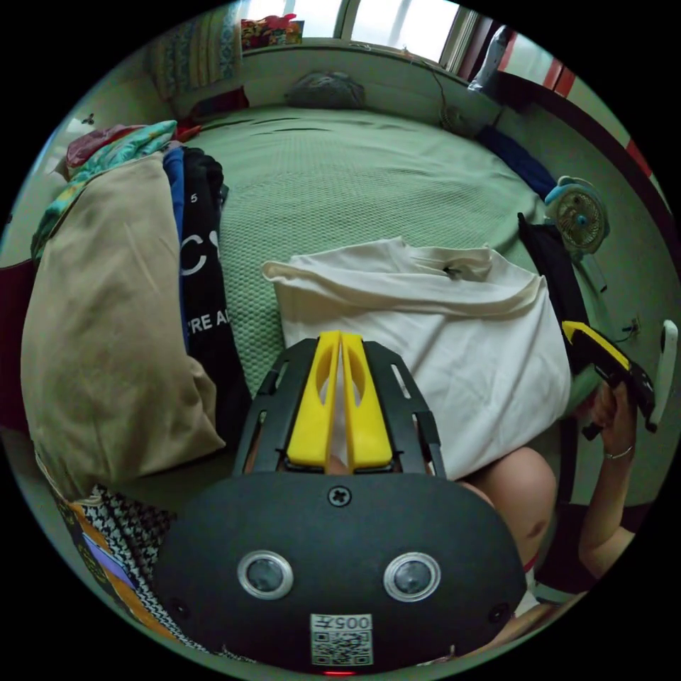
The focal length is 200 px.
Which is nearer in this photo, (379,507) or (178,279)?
(379,507)

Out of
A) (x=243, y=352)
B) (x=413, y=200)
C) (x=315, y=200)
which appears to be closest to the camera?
(x=243, y=352)

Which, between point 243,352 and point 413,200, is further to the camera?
point 413,200

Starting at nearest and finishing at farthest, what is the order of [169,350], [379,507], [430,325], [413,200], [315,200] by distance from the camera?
[379,507] → [169,350] → [430,325] → [315,200] → [413,200]

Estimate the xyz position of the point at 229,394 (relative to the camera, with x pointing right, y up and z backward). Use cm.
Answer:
(-12.3, -5.1, -18.9)

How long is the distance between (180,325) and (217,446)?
0.395 ft

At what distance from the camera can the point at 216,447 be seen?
158 mm

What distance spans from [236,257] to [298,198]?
16.6 centimetres

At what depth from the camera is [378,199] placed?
1.091ft

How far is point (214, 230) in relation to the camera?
0.182 meters

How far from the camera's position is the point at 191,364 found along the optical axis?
148 mm

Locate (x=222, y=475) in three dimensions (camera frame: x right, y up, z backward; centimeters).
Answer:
(-15.9, -16.9, -19.7)

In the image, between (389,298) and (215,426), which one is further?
(389,298)

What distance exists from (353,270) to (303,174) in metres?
0.292

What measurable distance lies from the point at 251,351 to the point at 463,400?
0.971 ft

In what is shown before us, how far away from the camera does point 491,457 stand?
236 mm

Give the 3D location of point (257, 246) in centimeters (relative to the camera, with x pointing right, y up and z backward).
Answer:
(-13.1, 15.0, -26.1)

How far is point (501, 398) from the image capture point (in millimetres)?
251

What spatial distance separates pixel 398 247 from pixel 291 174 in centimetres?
29.9

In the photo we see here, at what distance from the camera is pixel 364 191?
33.4 centimetres

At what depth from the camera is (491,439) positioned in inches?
9.27

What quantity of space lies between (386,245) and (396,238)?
23mm

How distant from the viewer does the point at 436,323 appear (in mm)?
271
